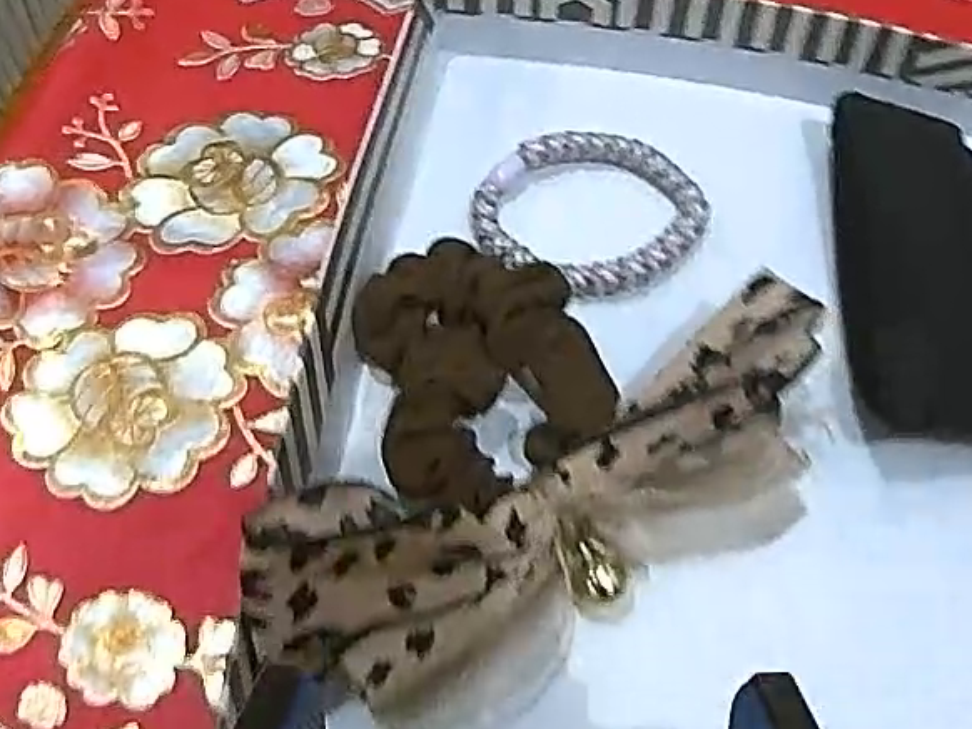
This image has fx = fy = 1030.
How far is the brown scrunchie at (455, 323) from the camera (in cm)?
23.6
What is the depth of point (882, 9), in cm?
33.4
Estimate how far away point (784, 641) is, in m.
0.23
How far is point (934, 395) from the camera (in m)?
0.23
